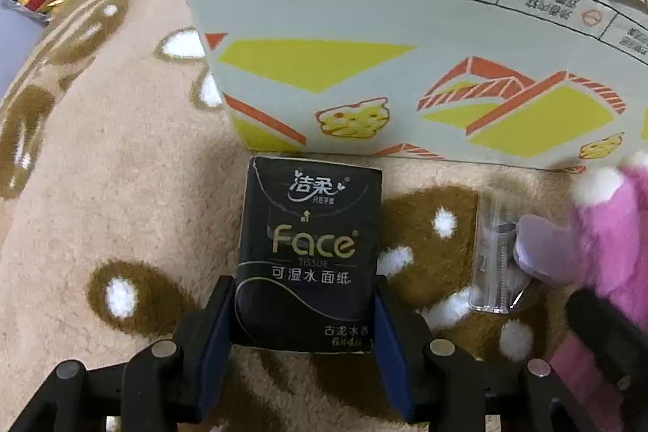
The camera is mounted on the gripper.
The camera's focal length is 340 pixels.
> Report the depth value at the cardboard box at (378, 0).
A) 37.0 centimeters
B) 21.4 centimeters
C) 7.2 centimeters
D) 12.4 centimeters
C) 7.2 centimeters
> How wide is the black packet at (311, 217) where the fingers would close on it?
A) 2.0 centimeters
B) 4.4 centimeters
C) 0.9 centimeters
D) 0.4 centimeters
B) 4.4 centimeters
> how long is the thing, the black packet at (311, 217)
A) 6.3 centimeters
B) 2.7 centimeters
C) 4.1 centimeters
A) 6.3 centimeters
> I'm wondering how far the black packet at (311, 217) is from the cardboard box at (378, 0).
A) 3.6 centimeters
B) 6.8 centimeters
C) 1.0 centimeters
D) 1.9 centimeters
B) 6.8 centimeters
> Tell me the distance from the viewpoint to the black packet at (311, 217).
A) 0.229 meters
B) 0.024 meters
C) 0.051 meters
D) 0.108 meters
D) 0.108 meters
